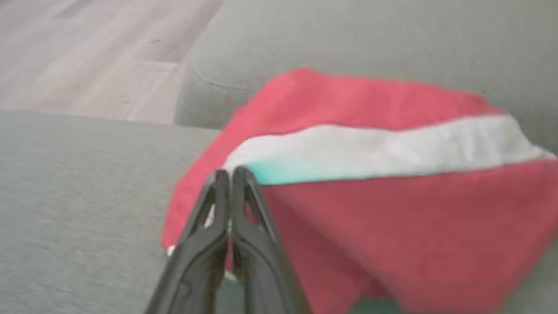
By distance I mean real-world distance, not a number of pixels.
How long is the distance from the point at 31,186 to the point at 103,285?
0.10m

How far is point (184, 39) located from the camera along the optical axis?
1235mm

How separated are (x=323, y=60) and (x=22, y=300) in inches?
14.25

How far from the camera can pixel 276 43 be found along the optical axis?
44.0 centimetres

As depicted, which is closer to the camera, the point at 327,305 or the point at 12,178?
the point at 327,305

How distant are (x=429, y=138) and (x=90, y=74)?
3.713 feet

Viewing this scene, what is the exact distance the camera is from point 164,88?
100.8 cm

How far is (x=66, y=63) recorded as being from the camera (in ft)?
3.66

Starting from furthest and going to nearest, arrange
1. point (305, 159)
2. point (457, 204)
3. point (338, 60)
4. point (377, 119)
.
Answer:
point (338, 60)
point (377, 119)
point (457, 204)
point (305, 159)

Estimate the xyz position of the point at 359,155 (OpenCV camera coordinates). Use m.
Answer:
(0.034, -0.001, 0.163)

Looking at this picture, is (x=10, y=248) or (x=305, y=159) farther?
(x=10, y=248)

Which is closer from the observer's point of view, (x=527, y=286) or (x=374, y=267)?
(x=374, y=267)

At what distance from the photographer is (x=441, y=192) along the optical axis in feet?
0.56

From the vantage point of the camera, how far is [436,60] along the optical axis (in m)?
0.42

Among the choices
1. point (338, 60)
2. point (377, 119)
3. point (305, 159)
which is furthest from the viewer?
point (338, 60)

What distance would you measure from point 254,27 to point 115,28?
1.08 meters

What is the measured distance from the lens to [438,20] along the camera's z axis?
0.47 metres

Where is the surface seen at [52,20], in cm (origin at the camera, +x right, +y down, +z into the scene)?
(-95.2, -58.4, 139.0)

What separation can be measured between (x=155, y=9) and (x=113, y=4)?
0.750ft

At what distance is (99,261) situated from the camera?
0.587 feet

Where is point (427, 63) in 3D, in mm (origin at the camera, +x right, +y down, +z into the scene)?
(159, -103, 417)

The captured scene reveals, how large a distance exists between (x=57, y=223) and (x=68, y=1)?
5.812ft

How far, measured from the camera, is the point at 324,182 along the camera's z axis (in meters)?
0.15
